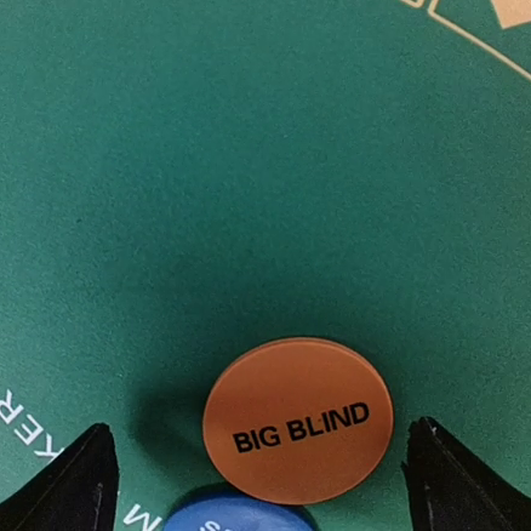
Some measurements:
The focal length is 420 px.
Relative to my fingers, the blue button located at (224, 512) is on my left.
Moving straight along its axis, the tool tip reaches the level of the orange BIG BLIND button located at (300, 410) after 6mm.
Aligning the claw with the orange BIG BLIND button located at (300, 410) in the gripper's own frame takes 9mm right and 7mm up.
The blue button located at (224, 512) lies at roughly 100mm from the camera.
